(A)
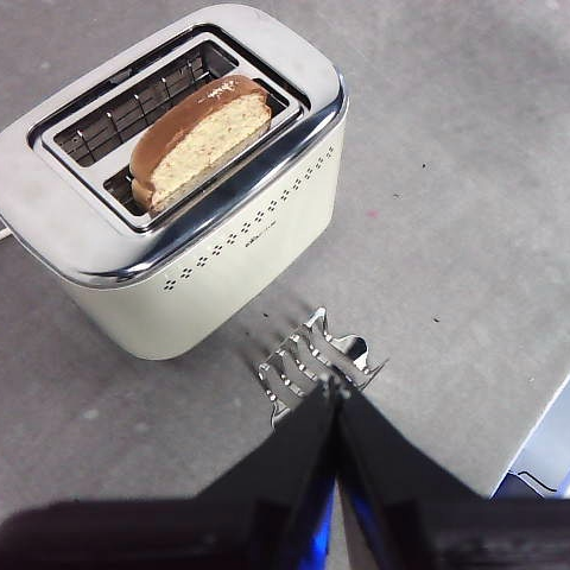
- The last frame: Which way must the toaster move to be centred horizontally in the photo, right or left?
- right
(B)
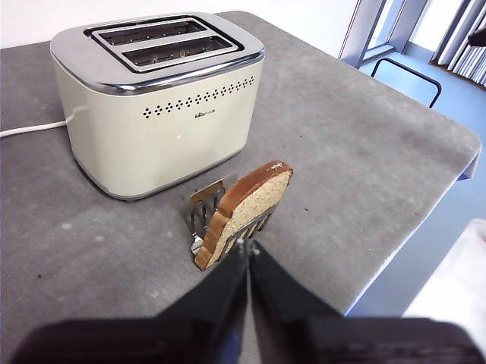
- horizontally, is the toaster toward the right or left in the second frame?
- left
